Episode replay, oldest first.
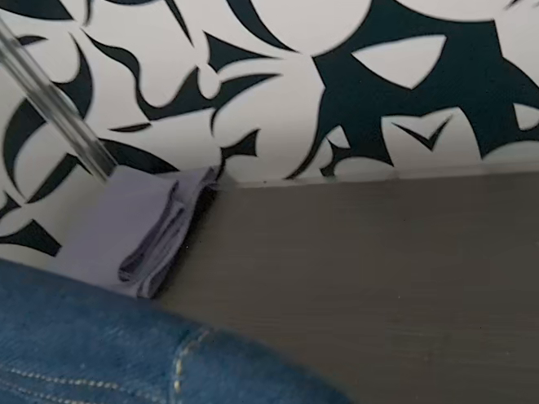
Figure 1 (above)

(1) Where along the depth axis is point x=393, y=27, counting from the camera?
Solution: roughly 614 millimetres
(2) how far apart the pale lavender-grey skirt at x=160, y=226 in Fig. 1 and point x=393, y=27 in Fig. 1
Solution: roughly 425 millimetres
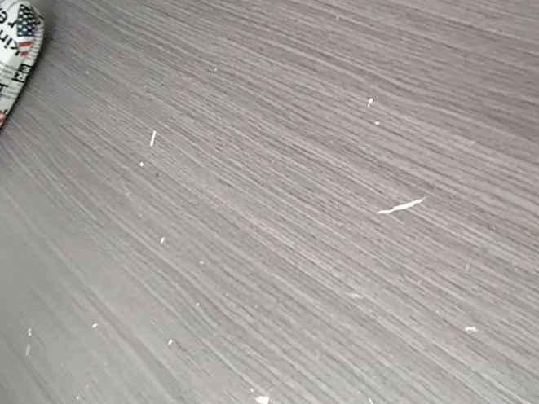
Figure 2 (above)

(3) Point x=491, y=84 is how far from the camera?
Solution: roughly 246 millimetres
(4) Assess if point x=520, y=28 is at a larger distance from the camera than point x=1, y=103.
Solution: no
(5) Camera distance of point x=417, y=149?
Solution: roughly 262 millimetres
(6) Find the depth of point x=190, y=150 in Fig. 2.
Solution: roughly 356 millimetres
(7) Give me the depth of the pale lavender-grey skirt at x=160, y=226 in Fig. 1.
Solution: roughly 821 millimetres
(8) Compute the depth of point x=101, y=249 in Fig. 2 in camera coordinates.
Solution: roughly 387 millimetres
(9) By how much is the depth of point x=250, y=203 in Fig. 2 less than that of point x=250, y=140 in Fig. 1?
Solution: 531 millimetres
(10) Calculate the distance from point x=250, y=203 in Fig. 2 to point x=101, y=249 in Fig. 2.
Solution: roughly 124 millimetres
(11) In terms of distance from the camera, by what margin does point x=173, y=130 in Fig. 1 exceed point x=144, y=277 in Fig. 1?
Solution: roughly 123 millimetres
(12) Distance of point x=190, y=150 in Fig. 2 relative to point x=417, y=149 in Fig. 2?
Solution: roughly 154 millimetres
